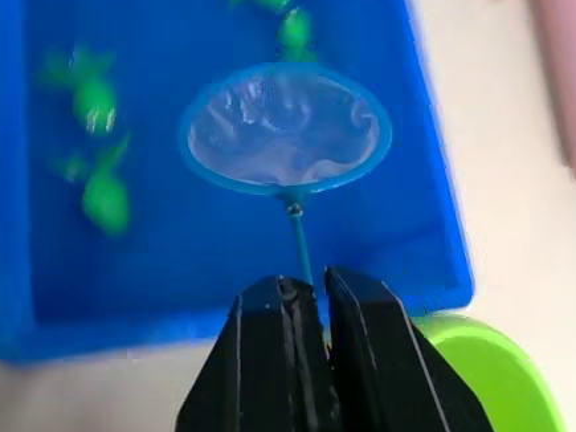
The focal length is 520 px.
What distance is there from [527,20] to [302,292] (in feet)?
1.660

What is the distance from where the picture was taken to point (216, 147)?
7.68 inches

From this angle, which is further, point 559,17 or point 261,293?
point 559,17

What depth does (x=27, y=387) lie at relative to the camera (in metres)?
0.192

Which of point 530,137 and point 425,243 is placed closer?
point 425,243

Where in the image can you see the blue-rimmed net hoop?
(284, 127)

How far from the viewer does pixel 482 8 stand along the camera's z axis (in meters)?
0.464

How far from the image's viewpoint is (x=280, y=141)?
0.193m

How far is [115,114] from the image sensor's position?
0.224m

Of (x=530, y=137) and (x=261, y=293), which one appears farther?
(x=530, y=137)

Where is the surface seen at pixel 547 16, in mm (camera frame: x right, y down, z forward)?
(222, -170, 456)

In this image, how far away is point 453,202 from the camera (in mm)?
244

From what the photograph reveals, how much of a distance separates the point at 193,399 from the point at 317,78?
0.168 meters

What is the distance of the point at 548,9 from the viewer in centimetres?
45.5

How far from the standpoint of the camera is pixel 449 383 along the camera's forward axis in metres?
0.064

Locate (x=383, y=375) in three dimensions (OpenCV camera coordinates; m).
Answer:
(0.012, 0.019, 0.062)
